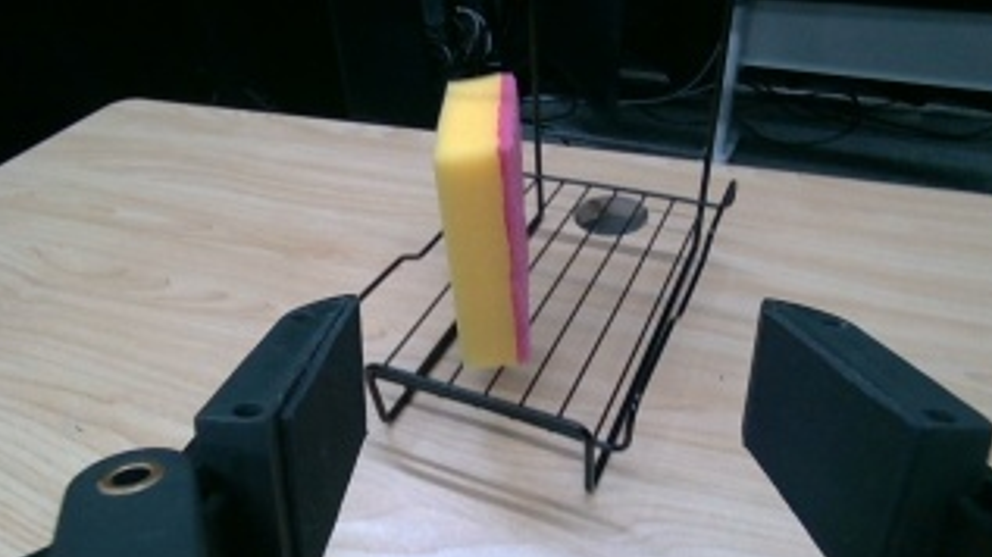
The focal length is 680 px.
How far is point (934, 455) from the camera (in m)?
0.067
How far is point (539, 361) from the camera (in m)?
0.364
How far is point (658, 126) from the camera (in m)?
1.904
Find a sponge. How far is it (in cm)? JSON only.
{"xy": [480, 139], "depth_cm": 24.6}
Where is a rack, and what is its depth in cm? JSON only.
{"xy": [618, 236], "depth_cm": 44.0}
